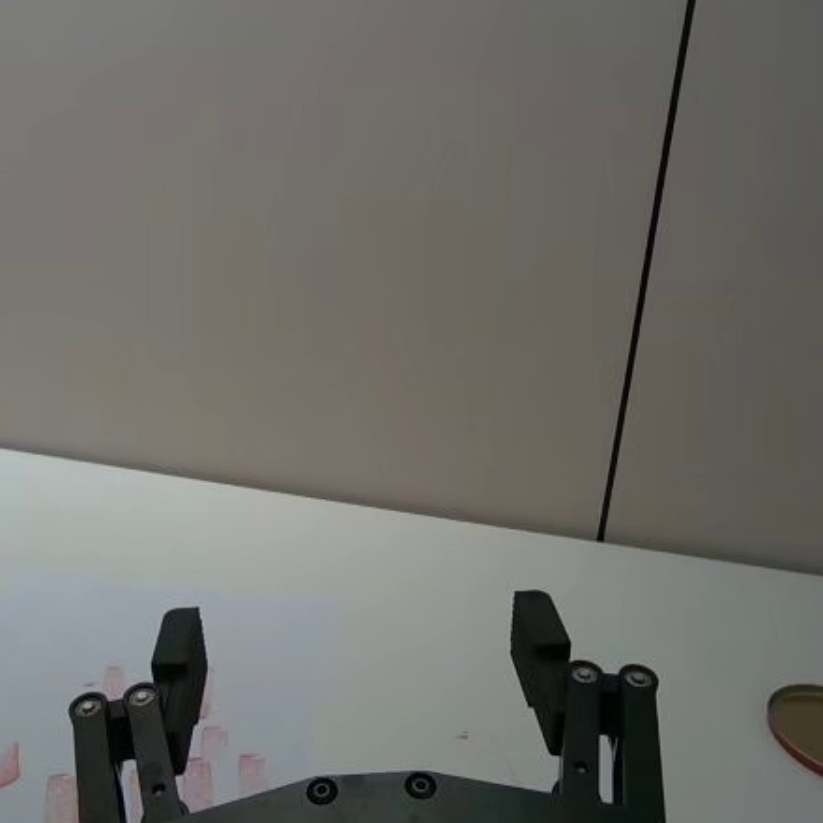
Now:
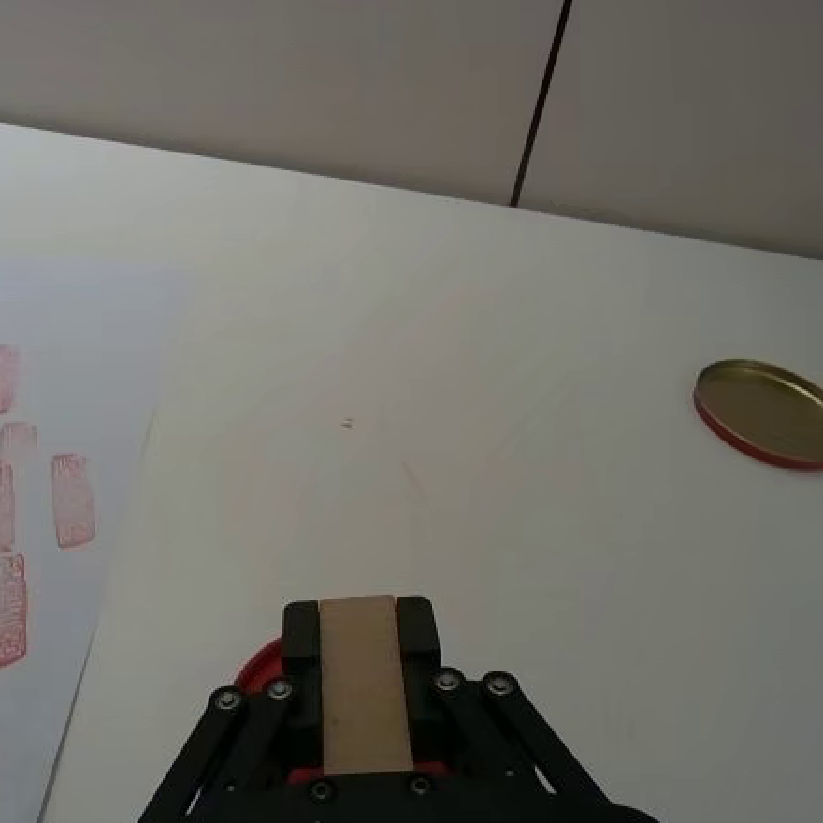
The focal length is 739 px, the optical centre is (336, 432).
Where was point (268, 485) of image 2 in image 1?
hidden
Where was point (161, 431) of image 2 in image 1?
[319, 737]
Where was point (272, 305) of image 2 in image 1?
[401, 631]
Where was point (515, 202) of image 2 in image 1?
[601, 536]
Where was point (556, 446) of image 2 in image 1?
hidden
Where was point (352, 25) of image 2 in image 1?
[460, 415]
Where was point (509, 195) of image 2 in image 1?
[596, 528]
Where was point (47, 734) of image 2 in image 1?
out of view
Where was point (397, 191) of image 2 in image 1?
[500, 531]
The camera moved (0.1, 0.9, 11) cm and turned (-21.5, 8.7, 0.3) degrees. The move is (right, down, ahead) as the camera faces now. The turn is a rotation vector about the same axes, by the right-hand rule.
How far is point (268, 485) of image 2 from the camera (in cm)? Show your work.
Match in image 1: hidden, so can't triangulate
Depth ≈ 27.5 cm
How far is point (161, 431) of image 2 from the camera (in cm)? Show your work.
Match in image 1: (319, 737)
Lens distortion: small
With the camera's turn undone = (319, 737) rotated by (21.5, -8.7, -0.3) degrees = (211, 446)
Disparity in x = 211 − 161 = 50 px
Pixels from centre = 211 − 336 = -125 px
Depth = (focal length × move right − pixels from centre × move ahead) / disparity = (739 × 0.1 − (-125) × 11) / 50 = (73.9 − (-1375)) / 50 = 1448.9 / 50 = 29.0 cm
